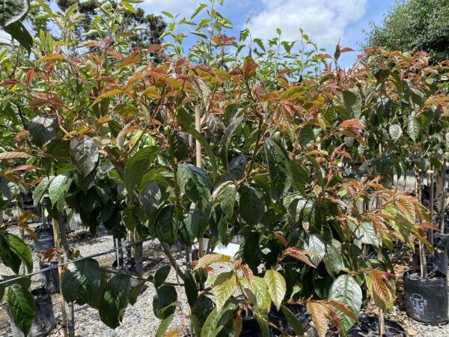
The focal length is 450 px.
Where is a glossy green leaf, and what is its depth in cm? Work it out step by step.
Position in the image: (114, 300)
Edges: (108, 326), (122, 274)
Apparent span = sqrt((122 - 108)^2 + (326 - 274)^2) = 54 px
Actual span: about 14.3 cm
Depth = focal length * actual span / apparent span = 450 * 14.3 / 54 = 119.2 cm
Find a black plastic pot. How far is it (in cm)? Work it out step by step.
Position in the image: (426, 297)
Edges: (414, 270), (437, 323)
Apparent span = sqrt((437 - 414)^2 + (323 - 270)^2) = 58 px
Actual span: about 37.4 cm
Depth = focal length * actual span / apparent span = 450 * 37.4 / 58 = 290.2 cm
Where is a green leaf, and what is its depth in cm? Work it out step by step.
Position in the image: (278, 168)
Edges: (273, 140), (283, 195)
Apparent span = sqrt((283 - 273)^2 + (195 - 140)^2) = 56 px
Actual span: about 13.0 cm
Depth = focal length * actual span / apparent span = 450 * 13.0 / 56 = 104.5 cm
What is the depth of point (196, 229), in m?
1.11
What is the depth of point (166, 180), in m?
1.21
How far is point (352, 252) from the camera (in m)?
1.43
